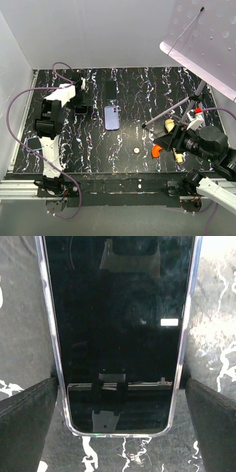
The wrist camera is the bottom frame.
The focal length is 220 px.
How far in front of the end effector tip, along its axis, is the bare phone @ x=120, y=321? 13 millimeters
